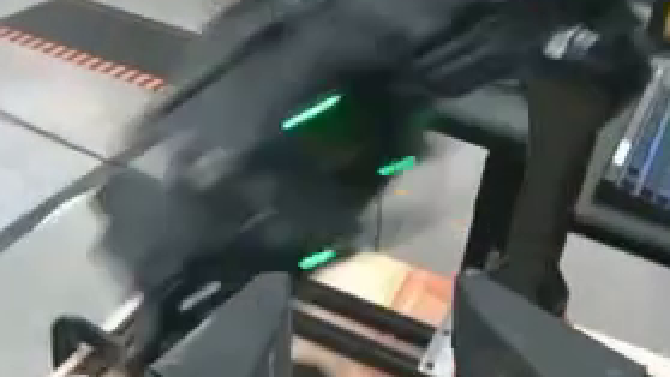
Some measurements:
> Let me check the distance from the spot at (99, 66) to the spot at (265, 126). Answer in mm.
Around 3093 mm, point to point.
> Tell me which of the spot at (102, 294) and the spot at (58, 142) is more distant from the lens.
That's the spot at (58, 142).
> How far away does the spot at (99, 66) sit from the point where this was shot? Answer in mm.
About 3198 mm.
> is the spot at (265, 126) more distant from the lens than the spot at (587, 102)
no
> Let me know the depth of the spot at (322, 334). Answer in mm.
Looks like 856 mm.
